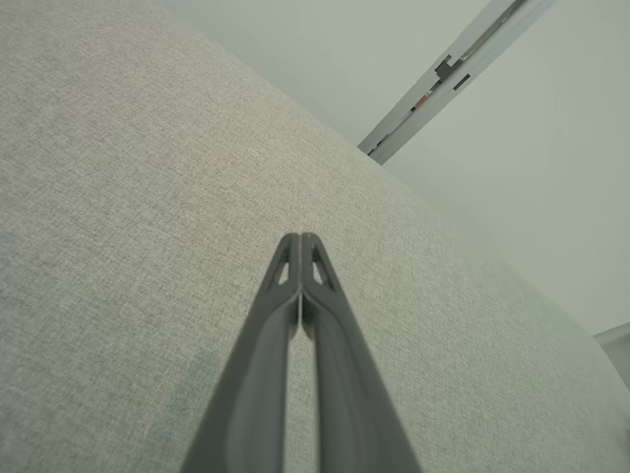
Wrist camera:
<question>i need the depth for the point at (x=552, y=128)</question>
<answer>66.0 cm</answer>
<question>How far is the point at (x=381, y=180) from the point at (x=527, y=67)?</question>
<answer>44.6 cm</answer>
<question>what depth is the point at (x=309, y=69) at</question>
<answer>61.9 cm</answer>
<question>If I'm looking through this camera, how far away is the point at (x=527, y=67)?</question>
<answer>59.1 cm</answer>
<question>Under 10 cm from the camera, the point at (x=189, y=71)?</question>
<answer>no</answer>
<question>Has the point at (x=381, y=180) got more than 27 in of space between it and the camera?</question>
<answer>no</answer>
